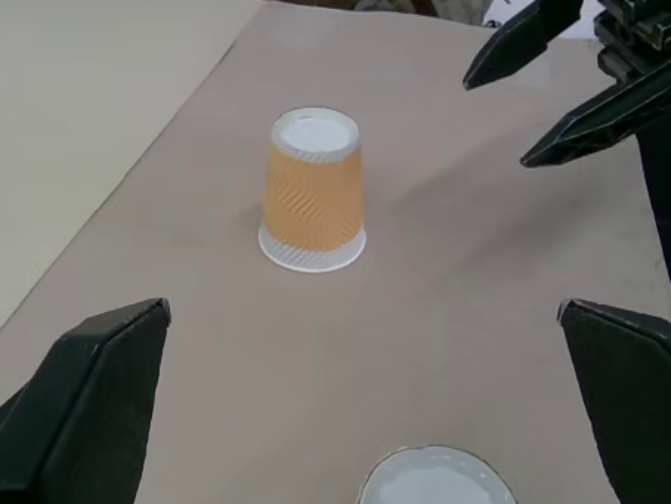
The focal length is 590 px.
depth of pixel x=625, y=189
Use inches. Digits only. 17.9
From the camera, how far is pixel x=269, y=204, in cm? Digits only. 36.6
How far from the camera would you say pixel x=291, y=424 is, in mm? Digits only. 292
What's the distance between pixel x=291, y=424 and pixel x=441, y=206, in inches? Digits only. 8.2
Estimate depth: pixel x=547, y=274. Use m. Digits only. 0.382
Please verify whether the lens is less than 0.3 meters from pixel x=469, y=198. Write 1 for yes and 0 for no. 0
